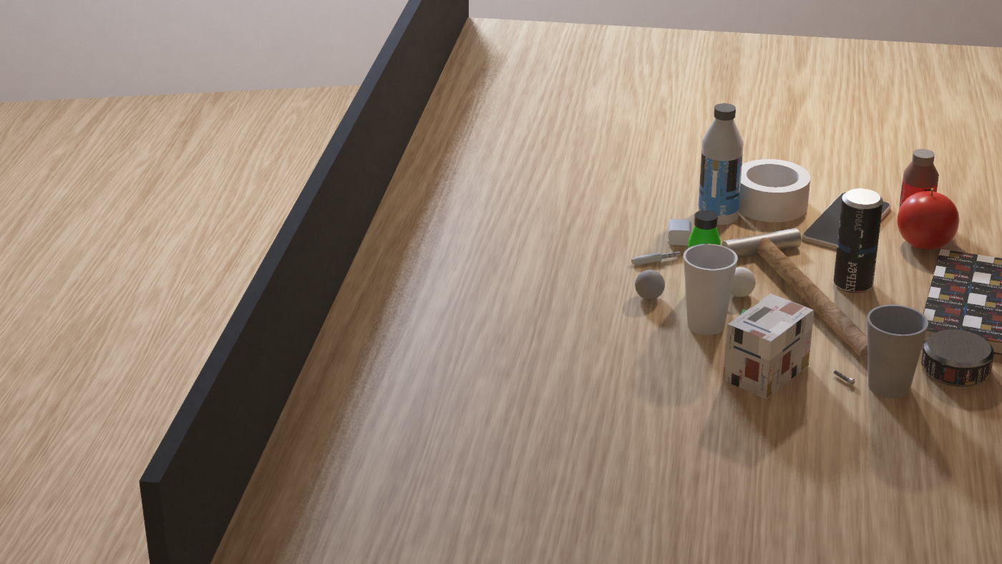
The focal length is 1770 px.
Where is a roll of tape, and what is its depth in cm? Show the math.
Location: (774, 190)
Edge pixels: (740, 188), (808, 193)
Size in the image = √((808 − 740)² + (193 − 188)²) = 68 px
Real size ≈ 9.7 cm
Distance from the camera = focal length × real size / size in the image = 1770 × 9.7 / 68 = 252.5 cm
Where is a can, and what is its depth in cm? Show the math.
Location: (857, 240)
Edge pixels: (852, 292), (863, 189)
Size in the image = √((863 − 852)² + (292 − 189)²) = 104 px
Real size ≈ 14.0 cm
Distance from the camera = focal length × real size / size in the image = 1770 × 14.0 / 104 = 238.3 cm
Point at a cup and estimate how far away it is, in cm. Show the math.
Location: (894, 348)
Edge pixels: (897, 305), (897, 397)
Size in the image = 397 − 305 = 92 px
Real size ≈ 11.2 cm
Distance from the camera = focal length × real size / size in the image = 1770 × 11.2 / 92 = 215.5 cm
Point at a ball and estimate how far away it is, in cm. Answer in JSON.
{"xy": [650, 284], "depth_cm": 233.5}
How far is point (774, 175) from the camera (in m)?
2.613
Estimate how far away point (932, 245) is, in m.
2.449
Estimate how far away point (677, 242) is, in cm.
248.3
